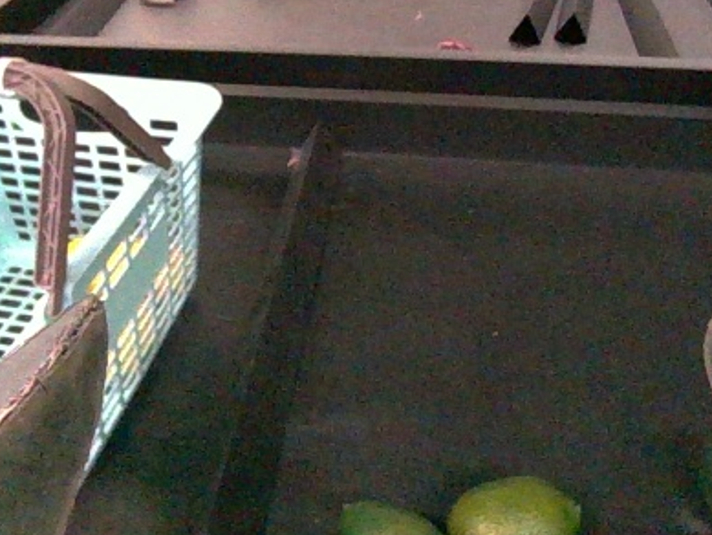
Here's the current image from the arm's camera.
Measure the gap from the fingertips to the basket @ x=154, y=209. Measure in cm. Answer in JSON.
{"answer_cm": 43.5}
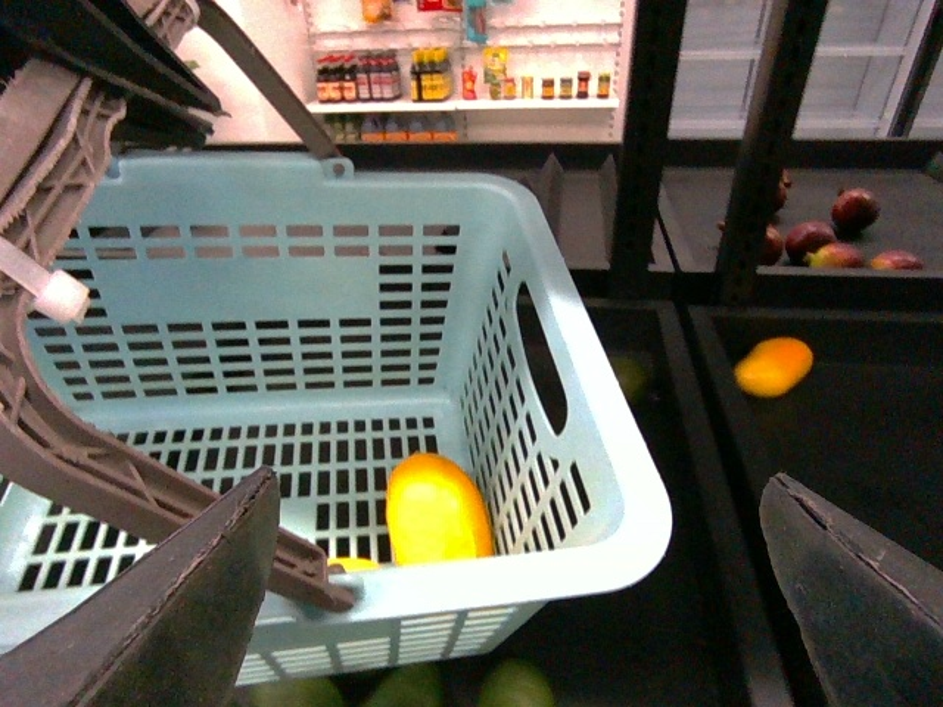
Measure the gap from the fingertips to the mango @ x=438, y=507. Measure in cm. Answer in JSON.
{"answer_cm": 27.5}
